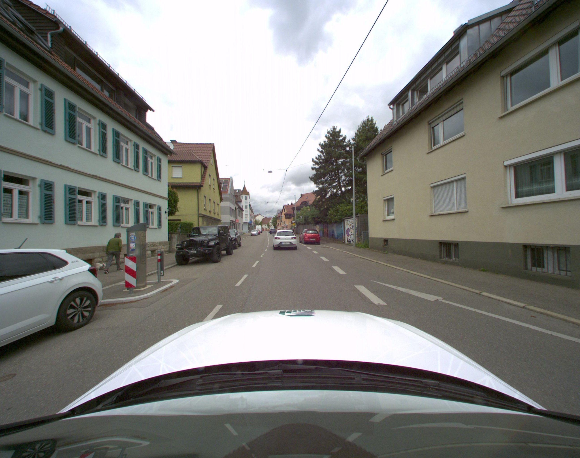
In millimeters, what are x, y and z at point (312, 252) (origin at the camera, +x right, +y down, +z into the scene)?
(1181, 1557, 13737)

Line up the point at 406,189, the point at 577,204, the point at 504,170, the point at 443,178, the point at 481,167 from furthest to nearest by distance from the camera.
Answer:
the point at 406,189
the point at 443,178
the point at 481,167
the point at 504,170
the point at 577,204

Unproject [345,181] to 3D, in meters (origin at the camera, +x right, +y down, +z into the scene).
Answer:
(5.30, -4.66, 22.20)

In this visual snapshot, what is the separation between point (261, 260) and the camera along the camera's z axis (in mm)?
10347

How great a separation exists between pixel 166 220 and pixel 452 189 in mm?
16183

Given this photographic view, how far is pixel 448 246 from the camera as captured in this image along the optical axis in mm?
9326

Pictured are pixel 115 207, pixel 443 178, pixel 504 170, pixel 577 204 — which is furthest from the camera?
pixel 115 207

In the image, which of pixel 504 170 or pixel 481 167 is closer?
pixel 504 170

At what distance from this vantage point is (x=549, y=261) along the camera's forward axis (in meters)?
5.87

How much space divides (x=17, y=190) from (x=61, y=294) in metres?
5.85

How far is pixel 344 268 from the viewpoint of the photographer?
8.32 metres

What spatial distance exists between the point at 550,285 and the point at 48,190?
14957mm

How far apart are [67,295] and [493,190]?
11.1 metres

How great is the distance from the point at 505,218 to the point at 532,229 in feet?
2.46

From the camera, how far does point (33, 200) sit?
6840 mm

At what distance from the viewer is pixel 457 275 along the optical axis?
700 centimetres

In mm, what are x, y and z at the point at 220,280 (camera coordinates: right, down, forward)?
(-2228, 1595, 6595)

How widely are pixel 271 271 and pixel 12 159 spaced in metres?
8.18

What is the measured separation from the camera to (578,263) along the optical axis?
521 centimetres

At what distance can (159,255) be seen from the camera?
6457 mm

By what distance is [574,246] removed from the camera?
5.28m

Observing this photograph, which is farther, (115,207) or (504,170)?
(115,207)
